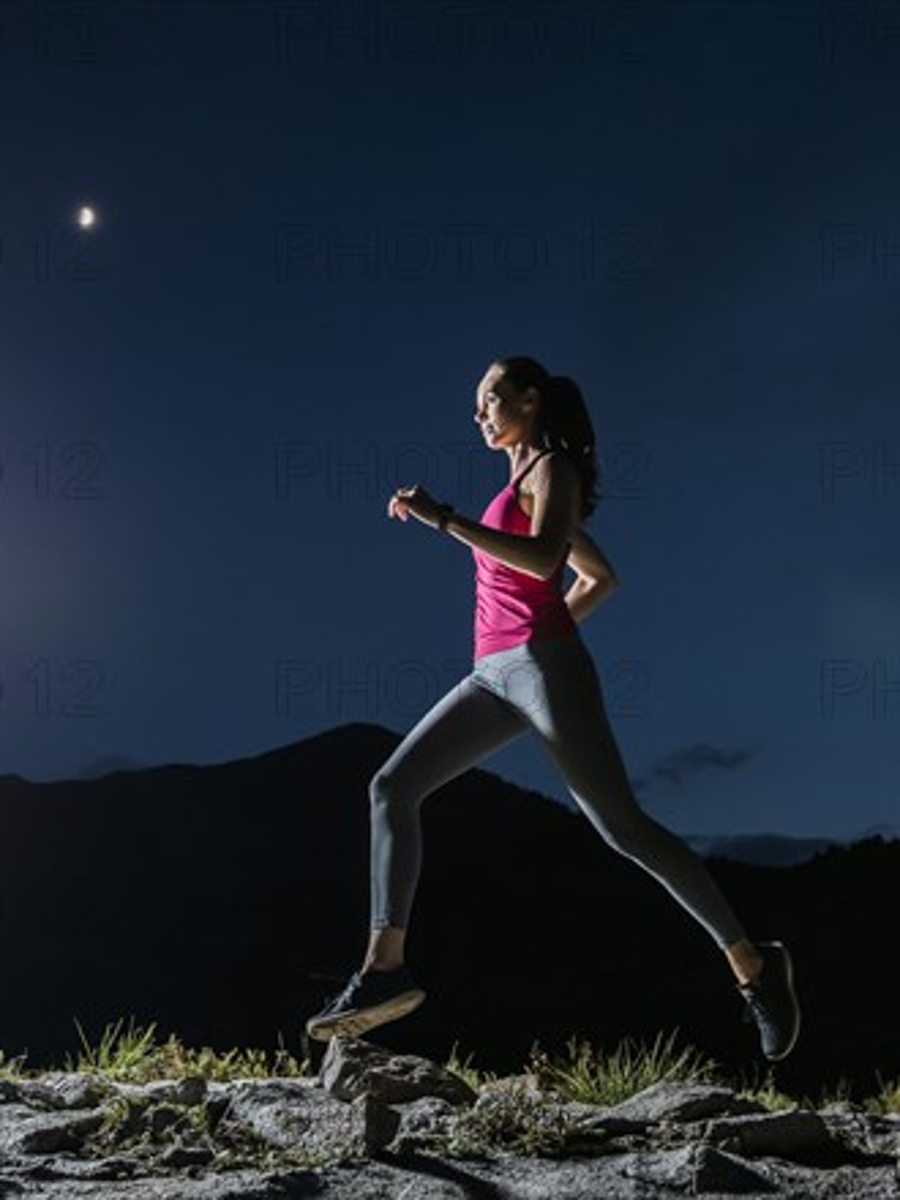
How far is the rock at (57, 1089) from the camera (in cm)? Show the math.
Edge pixels: (16, 1090), (109, 1090)
Real span: about 37.1 cm
Apparent span = 109 - 16 = 93 px
Focal length: about 1540 px
Distance from the camera = focal length * real span / apparent span = 1540 * 37.1 / 93 = 614.3 cm
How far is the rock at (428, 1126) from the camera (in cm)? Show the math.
Edge pixels: (392, 1108), (464, 1108)
Real span: about 26.3 cm
Apparent span = 464 - 392 = 72 px
Distance from the camera = focal length * real span / apparent span = 1540 * 26.3 / 72 = 562.5 cm
